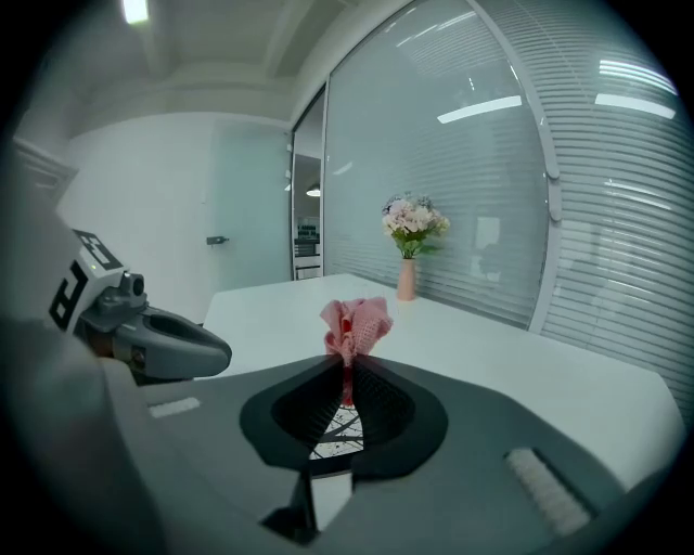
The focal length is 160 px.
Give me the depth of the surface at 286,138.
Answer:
The depth of the surface at 286,138 is 1597 mm.
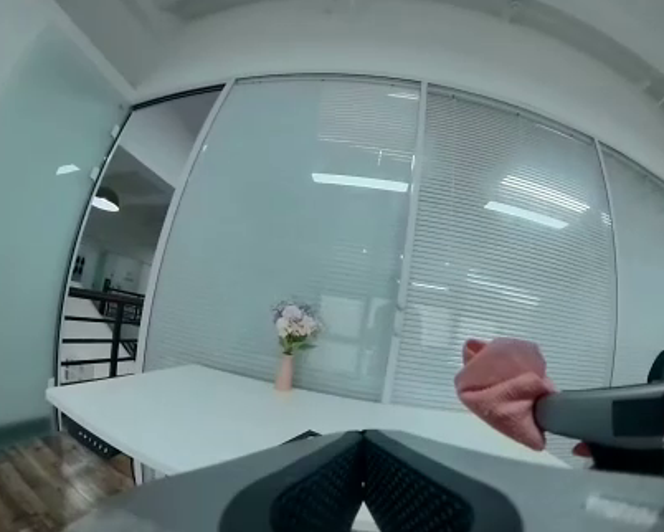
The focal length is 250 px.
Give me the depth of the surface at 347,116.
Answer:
The depth of the surface at 347,116 is 1161 mm.
